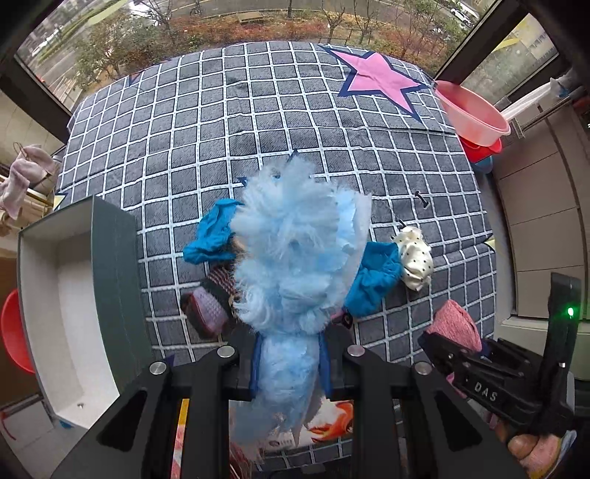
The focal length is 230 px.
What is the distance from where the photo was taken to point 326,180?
0.29 m

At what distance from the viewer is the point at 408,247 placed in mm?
233

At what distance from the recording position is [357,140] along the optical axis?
11.65 inches

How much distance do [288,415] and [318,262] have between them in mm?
73

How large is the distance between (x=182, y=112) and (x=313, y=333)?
363 mm

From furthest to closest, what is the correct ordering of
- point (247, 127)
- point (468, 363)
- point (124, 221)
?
1. point (247, 127)
2. point (124, 221)
3. point (468, 363)

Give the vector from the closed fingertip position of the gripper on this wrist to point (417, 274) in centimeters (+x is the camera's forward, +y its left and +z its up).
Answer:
(9.5, -14.5, 0.8)

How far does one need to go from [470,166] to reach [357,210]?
1.329 ft

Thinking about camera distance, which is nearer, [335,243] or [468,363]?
[335,243]

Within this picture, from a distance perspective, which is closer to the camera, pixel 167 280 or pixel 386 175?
pixel 167 280

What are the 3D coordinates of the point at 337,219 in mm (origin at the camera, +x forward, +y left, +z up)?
(84, -18, 12)

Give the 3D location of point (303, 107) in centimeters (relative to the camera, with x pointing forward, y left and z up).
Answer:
(29.9, -2.1, 22.4)

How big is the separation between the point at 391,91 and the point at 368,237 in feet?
0.99

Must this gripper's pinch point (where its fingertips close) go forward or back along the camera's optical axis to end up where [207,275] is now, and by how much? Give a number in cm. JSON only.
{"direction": "forward", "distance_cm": 10.4}

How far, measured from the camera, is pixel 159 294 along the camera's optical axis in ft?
0.81

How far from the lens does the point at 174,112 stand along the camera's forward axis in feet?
0.91

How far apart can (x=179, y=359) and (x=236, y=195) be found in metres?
0.23

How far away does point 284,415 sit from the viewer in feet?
0.28

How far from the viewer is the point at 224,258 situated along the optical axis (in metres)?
0.23

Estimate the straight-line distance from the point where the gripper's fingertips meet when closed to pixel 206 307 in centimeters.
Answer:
11.0

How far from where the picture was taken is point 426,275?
0.22m

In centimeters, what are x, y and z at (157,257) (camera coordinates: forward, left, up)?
(25.2, 16.7, -0.8)

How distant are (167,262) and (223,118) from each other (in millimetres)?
219

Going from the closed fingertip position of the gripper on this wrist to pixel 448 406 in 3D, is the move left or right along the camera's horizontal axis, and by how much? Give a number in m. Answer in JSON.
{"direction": "right", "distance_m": 0.050}

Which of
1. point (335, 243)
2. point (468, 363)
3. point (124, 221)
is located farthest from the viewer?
point (124, 221)

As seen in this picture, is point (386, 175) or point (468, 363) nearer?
point (468, 363)

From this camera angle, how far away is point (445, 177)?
0.31 meters
